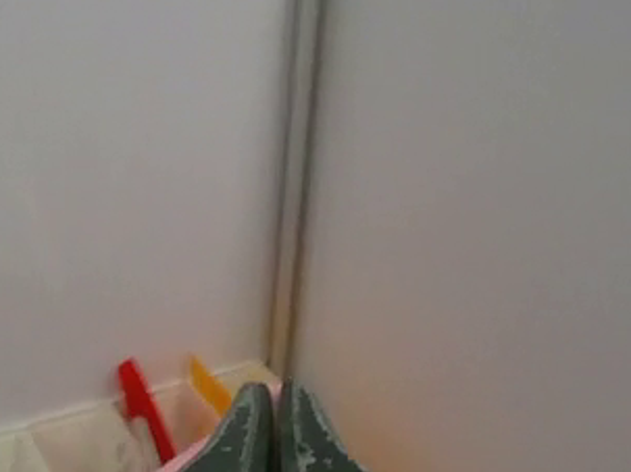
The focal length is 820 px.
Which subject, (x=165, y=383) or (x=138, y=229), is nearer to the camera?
(x=138, y=229)

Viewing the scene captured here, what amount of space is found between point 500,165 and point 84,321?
1.239ft

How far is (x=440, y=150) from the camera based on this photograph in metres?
0.556

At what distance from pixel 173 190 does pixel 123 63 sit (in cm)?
11.9

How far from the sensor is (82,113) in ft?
2.029

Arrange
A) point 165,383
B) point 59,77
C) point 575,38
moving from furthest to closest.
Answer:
point 165,383 → point 59,77 → point 575,38

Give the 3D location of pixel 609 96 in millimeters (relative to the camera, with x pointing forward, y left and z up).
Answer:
(451, -159, 75)

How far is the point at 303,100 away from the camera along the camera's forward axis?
67.1 centimetres

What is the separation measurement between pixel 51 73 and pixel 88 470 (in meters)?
0.346

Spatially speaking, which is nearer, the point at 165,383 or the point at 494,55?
the point at 494,55

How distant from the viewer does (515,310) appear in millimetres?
524

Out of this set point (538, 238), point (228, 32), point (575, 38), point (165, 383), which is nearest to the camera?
point (575, 38)

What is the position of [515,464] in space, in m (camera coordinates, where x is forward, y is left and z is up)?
(0.542, -0.134, -0.154)

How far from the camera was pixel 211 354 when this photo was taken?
2.584 feet

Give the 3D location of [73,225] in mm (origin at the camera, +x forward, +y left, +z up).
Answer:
(652, 194, 8)

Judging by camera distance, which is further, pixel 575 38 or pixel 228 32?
pixel 228 32

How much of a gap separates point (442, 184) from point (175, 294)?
29.1 cm

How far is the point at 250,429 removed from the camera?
11.2 cm

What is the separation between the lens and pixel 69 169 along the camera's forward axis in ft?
2.069

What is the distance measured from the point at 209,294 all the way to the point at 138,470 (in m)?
0.173

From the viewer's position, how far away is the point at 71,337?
2.267ft

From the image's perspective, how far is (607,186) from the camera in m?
0.459

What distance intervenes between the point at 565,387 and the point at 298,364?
29.3 cm
